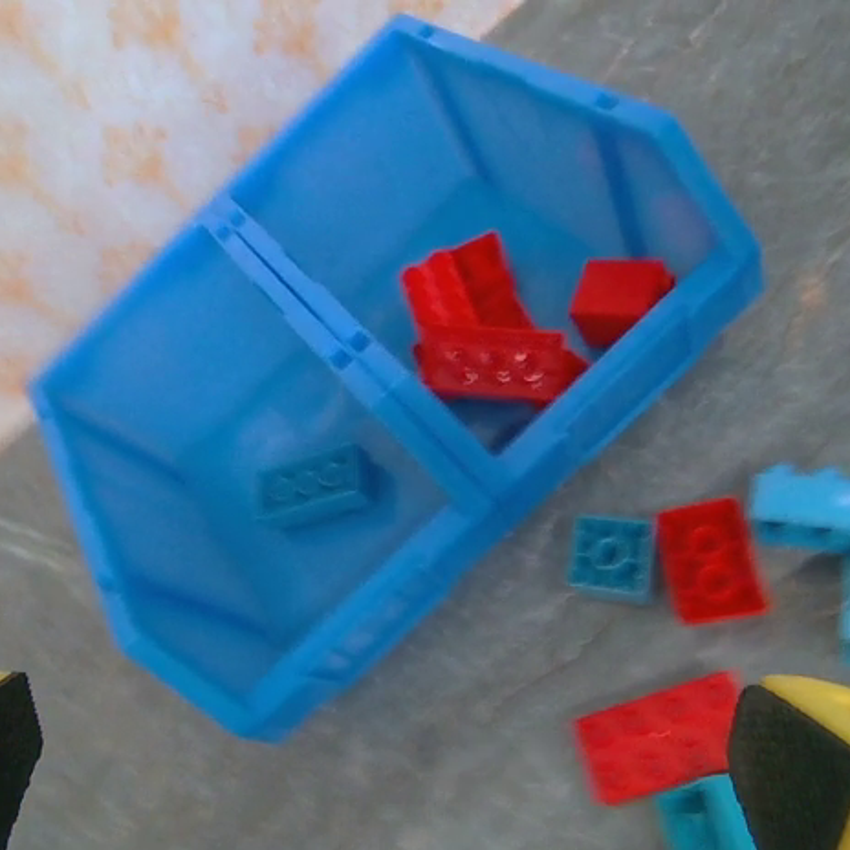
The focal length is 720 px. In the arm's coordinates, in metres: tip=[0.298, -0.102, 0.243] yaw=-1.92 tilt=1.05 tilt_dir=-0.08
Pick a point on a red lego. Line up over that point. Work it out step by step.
Red lego: at (654, 742)
Going straight down, the gripper lands at: (651, 811)
Gap right in the image ~ 0.008 m
Gap up in the image ~ 0.022 m
Image right, in the arm's axes = (cos(yaw), sin(yaw)) = (cos(-1.92), sin(-1.92)) = (-0.342, -0.940)
Image up, in the arm's axes = (-sin(yaw), cos(yaw)) = (0.940, -0.342)
Move = gap right * image right + gap up * image up = 0.008 * (-0.342, -0.940) + 0.022 * (0.940, -0.342) = (0.018, -0.015) m
Target = tip + move = (0.298, -0.102) + (0.018, -0.015) = (0.316, -0.117) m
Distance to move = sqrt(0.018**2 + (-0.015)**2) = 0.023 m
Lined up to begin with (within 0.02 m)? 0.023 >= 0.02, so no
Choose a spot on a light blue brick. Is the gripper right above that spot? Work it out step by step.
Light blue brick: at (610, 548)
Going straight down, the gripper lands at: (651, 811)
Gap right in the image ~ 0.005 m (measured parallel to the ground, though from here the point appears left of the landing spot)
Gap up in the image ~ 0.100 m
Image right, in the arm's axes = (cos(yaw), sin(yaw)) = (cos(-1.92), sin(-1.92)) = (-0.342, -0.940)
Image up, in the arm's axes = (-sin(yaw), cos(yaw)) = (0.940, -0.342)
Move = gap right * image right + gap up * image up = 0.005 * (-0.342, -0.940) + 0.100 * (0.940, -0.342) = (0.092, -0.039) m
Target = tip + move = (0.298, -0.102) + (0.092, -0.039) = (0.390, -0.141) m
Distance to move = sqrt(0.092**2 + (-0.039)**2) = 0.100 m
Lined up (within 0.02 m)? 0.100 >= 0.02, so no
